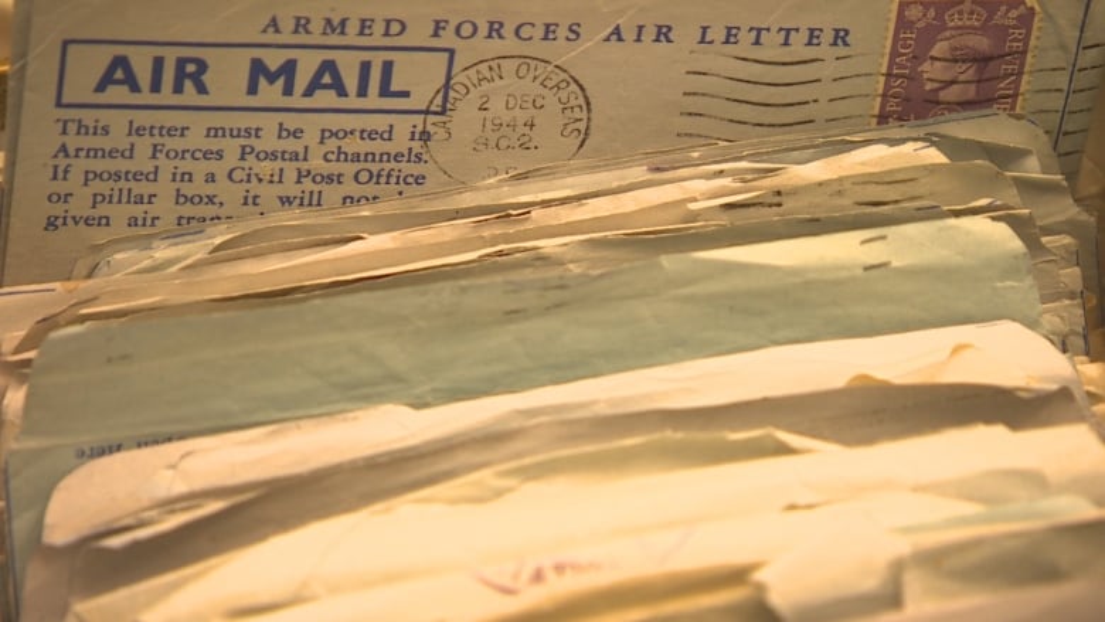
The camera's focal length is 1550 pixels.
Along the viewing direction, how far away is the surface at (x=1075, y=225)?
0.200 m

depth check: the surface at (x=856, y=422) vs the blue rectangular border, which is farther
The blue rectangular border

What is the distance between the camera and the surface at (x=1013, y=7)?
0.213 m

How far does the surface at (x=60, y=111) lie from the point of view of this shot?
0.212 m

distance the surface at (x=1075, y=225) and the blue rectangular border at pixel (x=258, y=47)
0.112 m

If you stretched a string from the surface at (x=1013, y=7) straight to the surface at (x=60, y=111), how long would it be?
0.132 m

